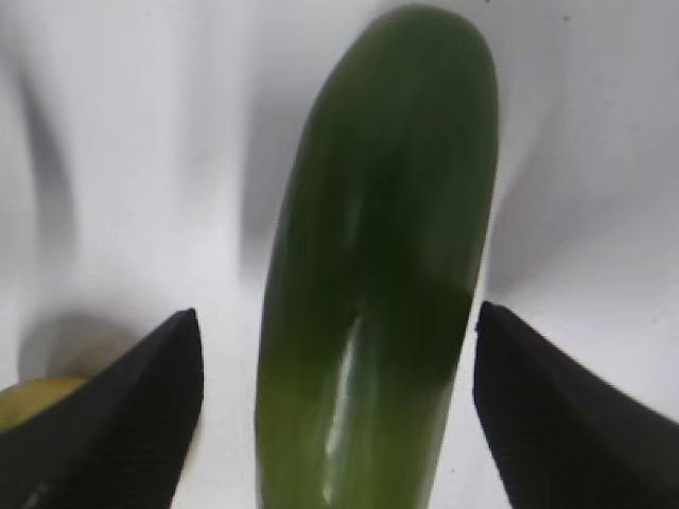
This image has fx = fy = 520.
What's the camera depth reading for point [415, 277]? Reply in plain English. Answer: Its depth is about 111 millimeters.
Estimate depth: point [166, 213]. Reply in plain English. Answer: Its depth is about 162 millimeters.
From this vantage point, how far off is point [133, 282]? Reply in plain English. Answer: Roughly 173 millimeters from the viewpoint.
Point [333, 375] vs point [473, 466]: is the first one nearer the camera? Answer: Yep.
